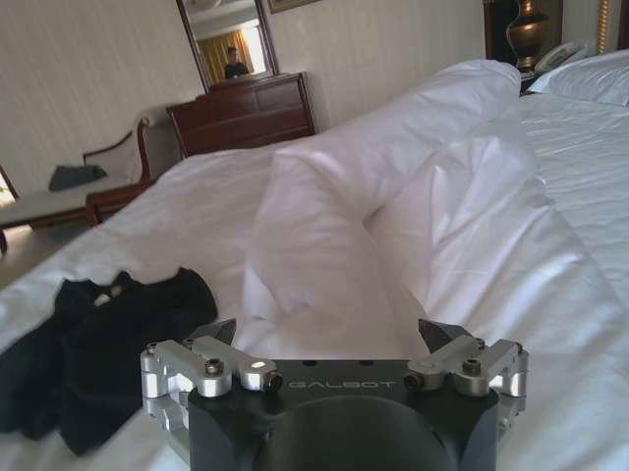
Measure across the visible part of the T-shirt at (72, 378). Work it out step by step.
True span ≈ 28.4 cm
Edge pixels: (23, 434), (156, 283)
Apparent span = sqrt((156 - 23)^2 + (434 - 283)^2) = 201 px
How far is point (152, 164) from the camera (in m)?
3.200
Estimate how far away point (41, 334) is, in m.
0.481
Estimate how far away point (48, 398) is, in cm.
43.9
